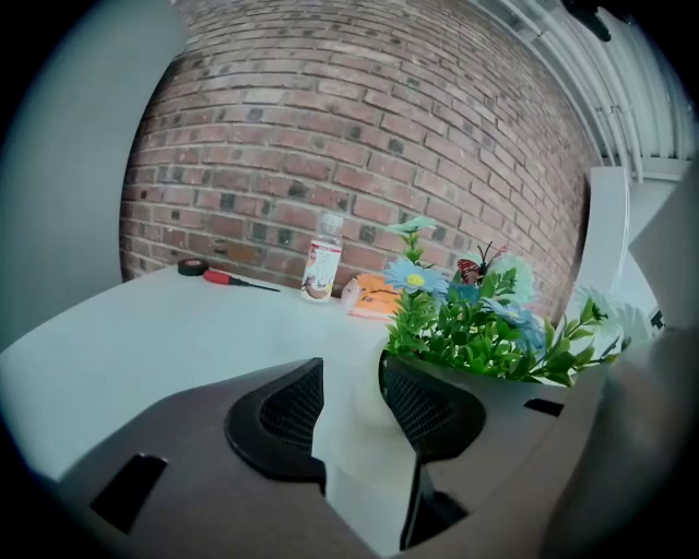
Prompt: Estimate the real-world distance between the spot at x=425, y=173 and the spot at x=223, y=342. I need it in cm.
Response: 53.1 cm

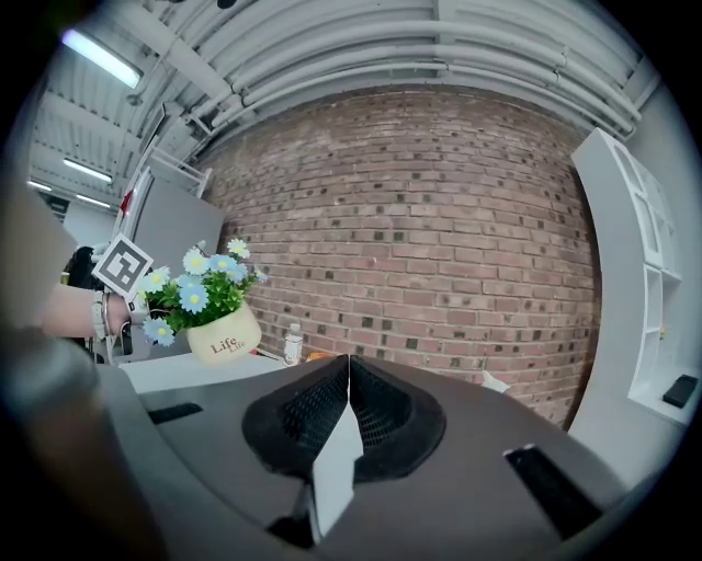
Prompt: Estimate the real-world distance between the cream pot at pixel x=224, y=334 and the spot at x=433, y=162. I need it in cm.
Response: 92.5 cm

